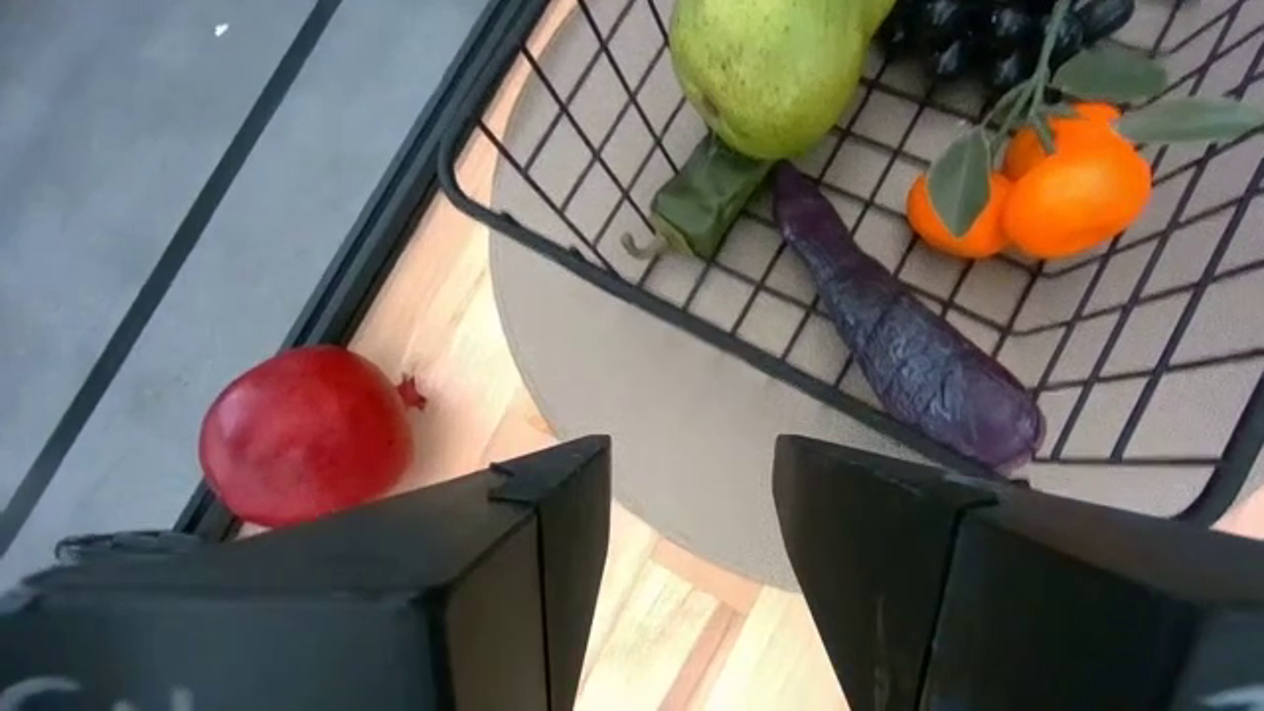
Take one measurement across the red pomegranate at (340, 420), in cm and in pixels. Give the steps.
True size ~ 9.9 cm
Endpoints: (202, 464), (423, 395)
Size in the image = sqrt((423 - 202)**2 + (464 - 395)**2) = 232 px
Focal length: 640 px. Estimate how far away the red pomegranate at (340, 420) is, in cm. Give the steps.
Depth = focal length * true size / size in the image = 640 * 9.9 / 232 = 27.3 cm
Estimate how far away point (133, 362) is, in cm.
138.8
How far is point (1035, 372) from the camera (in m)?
0.27
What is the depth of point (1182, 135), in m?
0.23
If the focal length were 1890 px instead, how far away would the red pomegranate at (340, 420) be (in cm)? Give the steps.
Depth = focal length * true size / size in the image = 1890 * 9.9 / 232 = 80.7 cm
